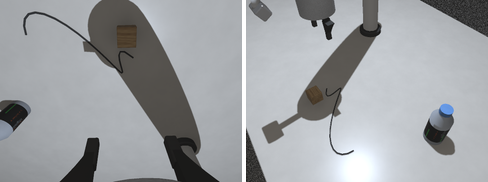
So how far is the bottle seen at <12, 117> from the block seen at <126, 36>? 33.7 centimetres
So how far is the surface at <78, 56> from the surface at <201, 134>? 43.9 centimetres
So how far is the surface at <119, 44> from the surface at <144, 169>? 50.9 centimetres
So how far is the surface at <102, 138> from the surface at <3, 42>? 36.9 centimetres
